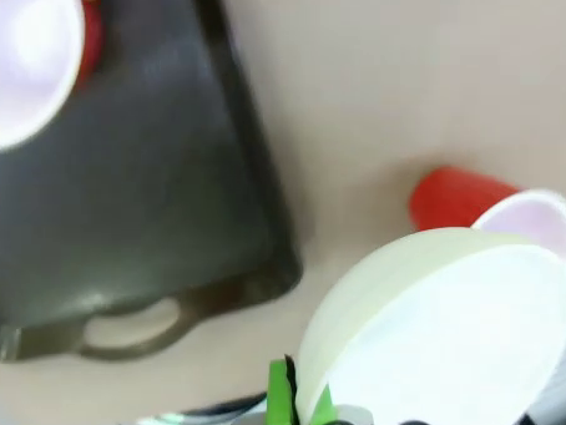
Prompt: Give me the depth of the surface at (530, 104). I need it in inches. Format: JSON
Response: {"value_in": 13.7}

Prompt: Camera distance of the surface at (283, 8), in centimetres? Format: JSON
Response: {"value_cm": 27.3}

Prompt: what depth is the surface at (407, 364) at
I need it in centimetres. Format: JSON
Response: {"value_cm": 16.5}

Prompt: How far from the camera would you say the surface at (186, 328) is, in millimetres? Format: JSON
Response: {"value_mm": 342}

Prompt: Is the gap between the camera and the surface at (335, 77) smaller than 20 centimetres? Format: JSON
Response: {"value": false}

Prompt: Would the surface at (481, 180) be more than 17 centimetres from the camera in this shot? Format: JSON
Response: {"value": true}

